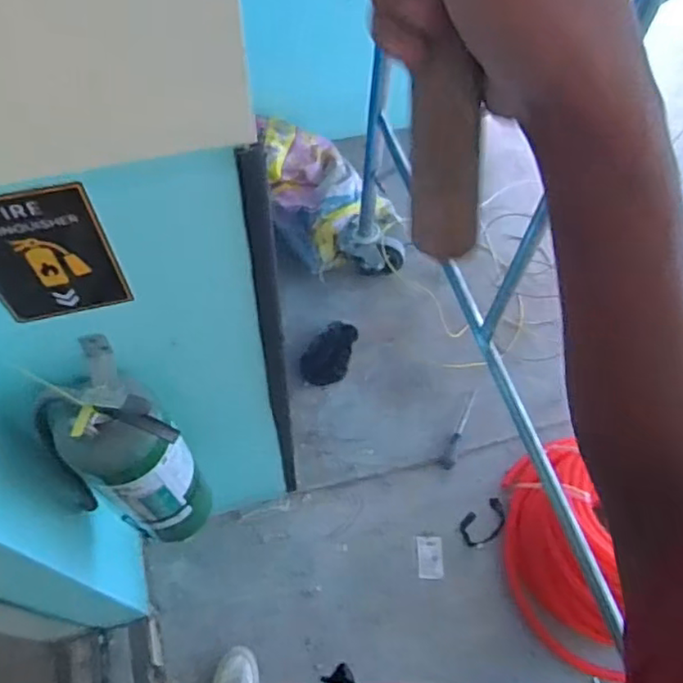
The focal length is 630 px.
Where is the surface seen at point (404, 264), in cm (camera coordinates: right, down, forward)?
(17.3, -21.1, 171.5)

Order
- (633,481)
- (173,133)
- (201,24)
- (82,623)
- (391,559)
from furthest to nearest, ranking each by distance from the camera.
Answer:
1. (391,559)
2. (82,623)
3. (173,133)
4. (201,24)
5. (633,481)

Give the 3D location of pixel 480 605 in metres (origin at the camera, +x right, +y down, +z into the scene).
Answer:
(0.315, 0.599, 1.427)

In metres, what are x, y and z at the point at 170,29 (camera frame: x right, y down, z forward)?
(-0.130, -0.238, 0.479)

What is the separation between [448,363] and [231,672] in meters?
0.897

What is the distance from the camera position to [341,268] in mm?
1753

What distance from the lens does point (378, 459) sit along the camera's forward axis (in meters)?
1.556

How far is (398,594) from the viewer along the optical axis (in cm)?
143.7

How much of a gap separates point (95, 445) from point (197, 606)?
77.2 centimetres

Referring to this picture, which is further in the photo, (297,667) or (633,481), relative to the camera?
(297,667)

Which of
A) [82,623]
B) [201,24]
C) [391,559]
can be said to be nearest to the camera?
[201,24]

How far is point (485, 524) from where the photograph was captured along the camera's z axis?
1489 millimetres

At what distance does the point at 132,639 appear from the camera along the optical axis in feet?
4.352

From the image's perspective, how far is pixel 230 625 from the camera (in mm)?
1377

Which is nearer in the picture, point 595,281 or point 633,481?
point 595,281

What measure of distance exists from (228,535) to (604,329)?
4.313ft

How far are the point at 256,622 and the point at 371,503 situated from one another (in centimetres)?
36.9

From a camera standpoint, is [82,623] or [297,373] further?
[297,373]

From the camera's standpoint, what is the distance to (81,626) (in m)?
1.277

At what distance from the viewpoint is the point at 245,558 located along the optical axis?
4.705ft

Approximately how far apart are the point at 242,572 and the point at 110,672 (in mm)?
325

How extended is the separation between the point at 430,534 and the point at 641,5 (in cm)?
120.2

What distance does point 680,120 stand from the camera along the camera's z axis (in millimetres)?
1880
